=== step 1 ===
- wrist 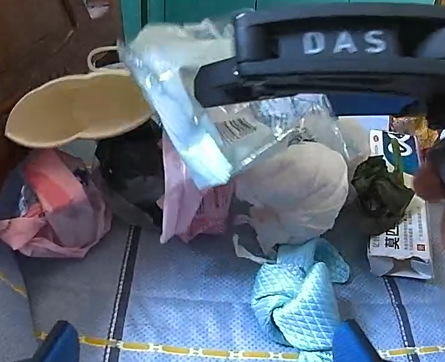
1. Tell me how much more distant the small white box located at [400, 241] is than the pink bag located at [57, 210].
30 mm.
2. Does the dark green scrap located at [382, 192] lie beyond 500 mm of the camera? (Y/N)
N.
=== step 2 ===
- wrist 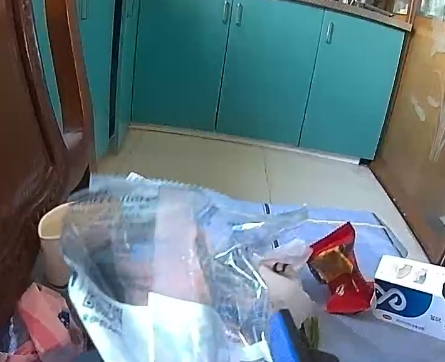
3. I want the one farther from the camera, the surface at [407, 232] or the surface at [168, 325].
The surface at [407, 232].
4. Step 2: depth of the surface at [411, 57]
1639 mm.
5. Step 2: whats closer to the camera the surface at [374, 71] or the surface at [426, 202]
The surface at [426, 202].
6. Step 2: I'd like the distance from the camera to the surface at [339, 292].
349 mm.
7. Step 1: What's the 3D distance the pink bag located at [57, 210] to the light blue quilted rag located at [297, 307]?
133 mm.
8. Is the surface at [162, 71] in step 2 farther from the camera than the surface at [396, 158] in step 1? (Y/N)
Y.
